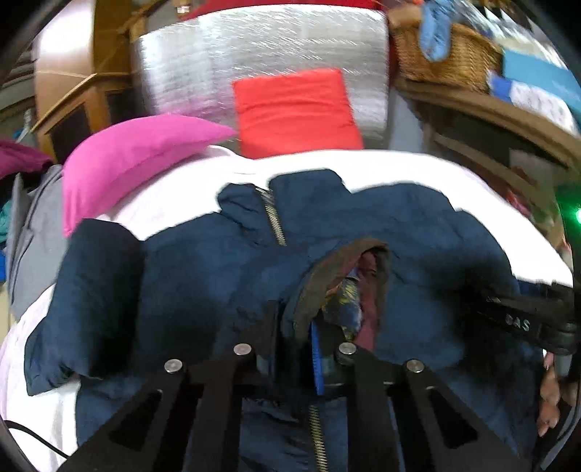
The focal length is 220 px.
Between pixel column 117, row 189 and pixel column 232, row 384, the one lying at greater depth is pixel column 117, row 189.
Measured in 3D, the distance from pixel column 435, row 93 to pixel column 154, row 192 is 85.4 cm.
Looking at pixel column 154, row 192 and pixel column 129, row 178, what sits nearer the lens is pixel column 129, row 178.
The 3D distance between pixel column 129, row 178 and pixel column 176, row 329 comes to 31.4 cm.
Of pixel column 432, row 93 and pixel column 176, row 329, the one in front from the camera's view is pixel column 176, row 329.
